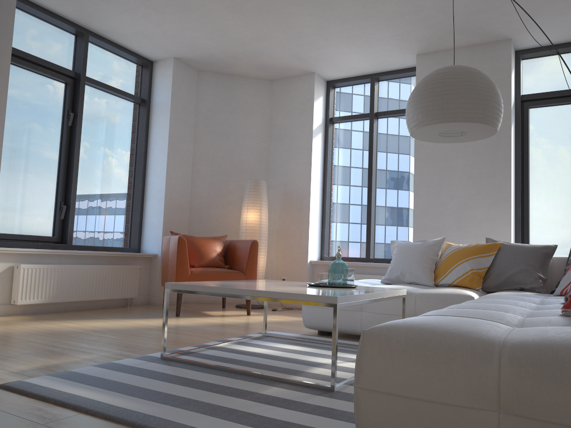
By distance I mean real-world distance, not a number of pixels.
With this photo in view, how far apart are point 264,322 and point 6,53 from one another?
3.18 metres

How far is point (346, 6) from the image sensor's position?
4.66 m

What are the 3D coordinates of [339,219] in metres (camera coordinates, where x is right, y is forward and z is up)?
(0.71, 6.46, -0.07)

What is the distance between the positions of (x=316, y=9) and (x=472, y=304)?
11.3 feet

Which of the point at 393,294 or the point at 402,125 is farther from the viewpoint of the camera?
the point at 402,125

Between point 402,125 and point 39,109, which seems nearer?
point 39,109

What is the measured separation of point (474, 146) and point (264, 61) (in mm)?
2662

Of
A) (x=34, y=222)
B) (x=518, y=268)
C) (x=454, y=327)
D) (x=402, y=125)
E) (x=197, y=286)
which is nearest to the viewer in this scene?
(x=454, y=327)

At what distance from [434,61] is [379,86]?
93 cm

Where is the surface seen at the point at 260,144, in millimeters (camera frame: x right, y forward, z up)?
(-329, 6552, 927)

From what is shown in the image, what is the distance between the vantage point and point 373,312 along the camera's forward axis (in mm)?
3722

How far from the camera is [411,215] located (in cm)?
599

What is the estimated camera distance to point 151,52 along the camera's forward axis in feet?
19.4

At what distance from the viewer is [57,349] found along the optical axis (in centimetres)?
302

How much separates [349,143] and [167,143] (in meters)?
2.34

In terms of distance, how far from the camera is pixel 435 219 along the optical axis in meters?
5.38

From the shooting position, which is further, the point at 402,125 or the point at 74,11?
the point at 402,125

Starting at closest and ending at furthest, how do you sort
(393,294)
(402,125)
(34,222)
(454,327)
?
(454,327) < (393,294) < (34,222) < (402,125)

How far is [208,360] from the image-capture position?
2820mm

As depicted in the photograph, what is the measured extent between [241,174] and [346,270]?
3.57 metres

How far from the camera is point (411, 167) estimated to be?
19.9 ft

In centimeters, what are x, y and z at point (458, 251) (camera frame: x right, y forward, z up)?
(144, 412, -31)

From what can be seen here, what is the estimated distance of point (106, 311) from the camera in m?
4.99
